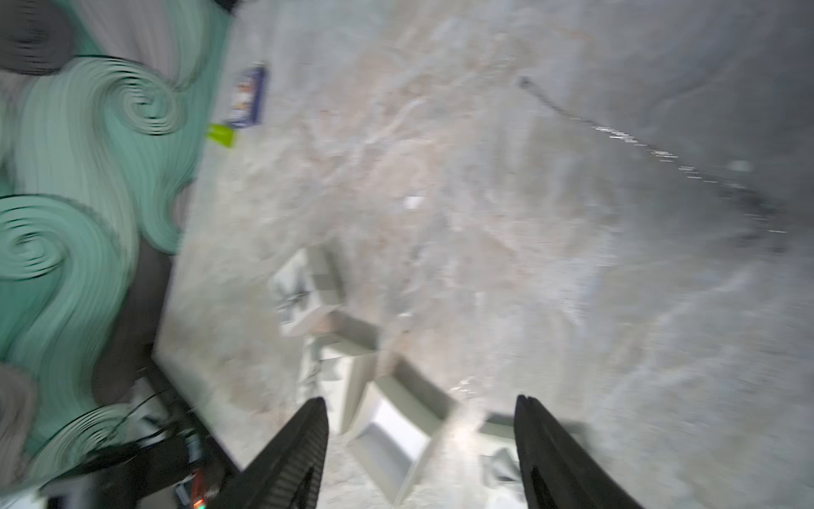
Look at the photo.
- The box seen at column 394, row 428, left of the hand or right of it? Answer in JSON.
- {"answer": "left"}
- how far forward must the claw go to be level with the box seen at column 394, row 428
(in inches) Answer in JSON.
- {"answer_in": 4.7}
